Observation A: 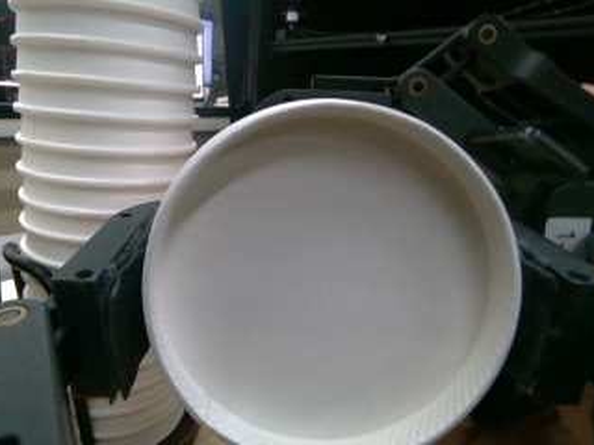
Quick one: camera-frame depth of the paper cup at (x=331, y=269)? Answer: I'd estimate 3.3 inches.
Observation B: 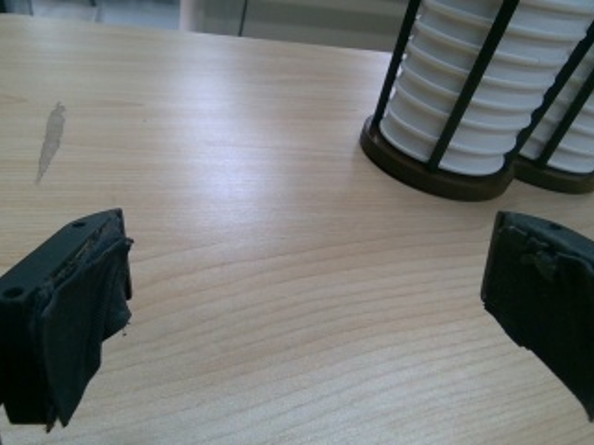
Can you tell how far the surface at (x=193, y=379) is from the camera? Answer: 5.1 inches, roughly.
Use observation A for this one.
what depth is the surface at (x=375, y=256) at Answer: 3.3 inches, roughly.
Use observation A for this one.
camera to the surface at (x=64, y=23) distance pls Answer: 6.0 inches from the camera.
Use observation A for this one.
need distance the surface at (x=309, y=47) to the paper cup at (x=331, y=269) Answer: My estimate is 54.7 inches.
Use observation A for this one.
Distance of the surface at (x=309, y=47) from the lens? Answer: Approximately 52.8 inches.
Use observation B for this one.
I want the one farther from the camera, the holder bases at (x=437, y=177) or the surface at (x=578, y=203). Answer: The surface at (x=578, y=203), I'd say.
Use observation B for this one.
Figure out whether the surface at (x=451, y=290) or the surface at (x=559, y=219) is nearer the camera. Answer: The surface at (x=451, y=290), by the look of it.
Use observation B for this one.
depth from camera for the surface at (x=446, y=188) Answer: It's roughly 10.1 inches from the lens.
